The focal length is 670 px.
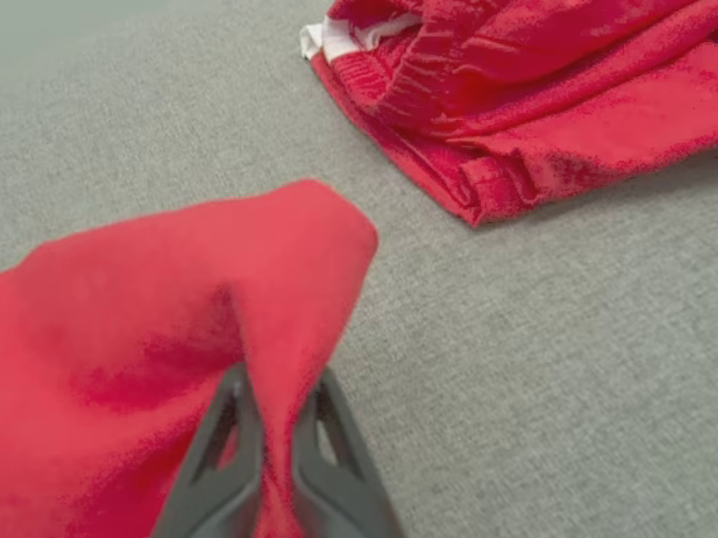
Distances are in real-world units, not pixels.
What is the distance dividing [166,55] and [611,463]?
283 millimetres

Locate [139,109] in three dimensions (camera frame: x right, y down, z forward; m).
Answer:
(-0.098, -0.072, 0.299)

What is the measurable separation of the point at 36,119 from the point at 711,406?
0.960 feet

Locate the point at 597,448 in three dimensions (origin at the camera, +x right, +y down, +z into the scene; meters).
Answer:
(0.056, 0.043, 0.164)

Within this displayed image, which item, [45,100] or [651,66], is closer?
[651,66]

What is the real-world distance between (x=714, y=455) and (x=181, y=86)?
254 millimetres

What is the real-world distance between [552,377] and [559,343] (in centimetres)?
1.1

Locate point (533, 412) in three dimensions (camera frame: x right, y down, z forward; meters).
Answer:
(0.043, 0.036, 0.172)

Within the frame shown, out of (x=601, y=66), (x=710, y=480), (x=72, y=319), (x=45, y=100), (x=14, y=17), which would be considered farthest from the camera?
(x=14, y=17)

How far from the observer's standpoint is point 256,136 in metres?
0.267

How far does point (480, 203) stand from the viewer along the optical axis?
215 millimetres

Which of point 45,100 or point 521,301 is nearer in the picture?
point 521,301

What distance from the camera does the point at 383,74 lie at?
10.66 inches

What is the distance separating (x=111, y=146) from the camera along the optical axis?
27.7 centimetres

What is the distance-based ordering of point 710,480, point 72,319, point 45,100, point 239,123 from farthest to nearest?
1. point 45,100
2. point 239,123
3. point 710,480
4. point 72,319

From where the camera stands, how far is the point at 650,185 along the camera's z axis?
227 millimetres

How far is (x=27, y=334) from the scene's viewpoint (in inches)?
5.16

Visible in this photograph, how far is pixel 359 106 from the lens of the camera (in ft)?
0.861

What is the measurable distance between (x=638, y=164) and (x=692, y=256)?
1.21 inches

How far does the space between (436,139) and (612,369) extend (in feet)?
0.328

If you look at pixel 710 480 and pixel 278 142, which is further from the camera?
pixel 278 142

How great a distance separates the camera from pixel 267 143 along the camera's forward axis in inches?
10.32

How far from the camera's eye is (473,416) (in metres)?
0.172
